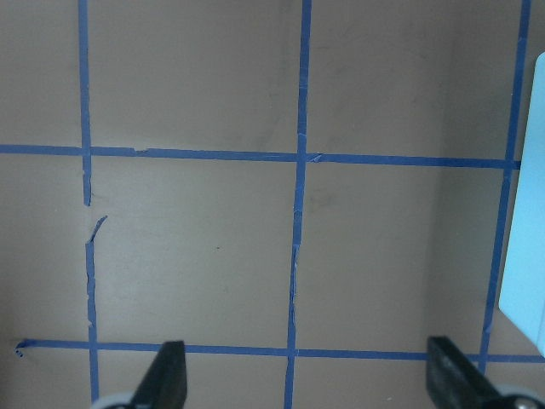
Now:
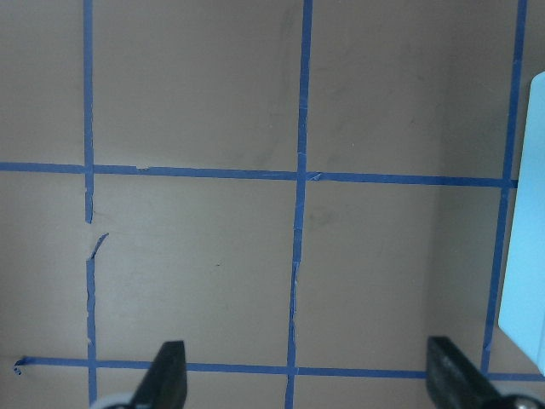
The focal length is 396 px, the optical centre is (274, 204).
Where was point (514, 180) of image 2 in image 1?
[517, 161]
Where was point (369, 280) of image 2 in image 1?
[369, 263]
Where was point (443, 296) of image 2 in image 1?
[443, 278]
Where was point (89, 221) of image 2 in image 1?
[88, 204]
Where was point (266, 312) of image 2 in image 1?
[266, 294]
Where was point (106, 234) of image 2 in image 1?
[105, 217]
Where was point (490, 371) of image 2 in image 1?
[489, 352]
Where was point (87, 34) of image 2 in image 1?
[82, 12]
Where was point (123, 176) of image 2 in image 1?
[121, 158]
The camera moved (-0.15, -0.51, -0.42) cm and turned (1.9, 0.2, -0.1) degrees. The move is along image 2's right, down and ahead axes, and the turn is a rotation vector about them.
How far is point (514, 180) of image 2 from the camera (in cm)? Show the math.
In image 1: (517, 161)
Lens distortion: small
With the camera's turn undone = (517, 161) rotated by (-1.9, -0.2, 0.1) degrees = (514, 175)
Disparity in y = 175 - 180 = -5 px, too small to triangulate
Depth by eye ≈ 45.7 cm
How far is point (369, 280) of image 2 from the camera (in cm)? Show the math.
In image 1: (369, 263)
Lens distortion: small
With the camera's turn undone = (369, 263) rotated by (-1.9, -0.2, 0.1) degrees = (368, 277)
Disparity in y = 277 - 280 = -3 px, too small to triangulate
Depth by eye ≈ 47.4 cm
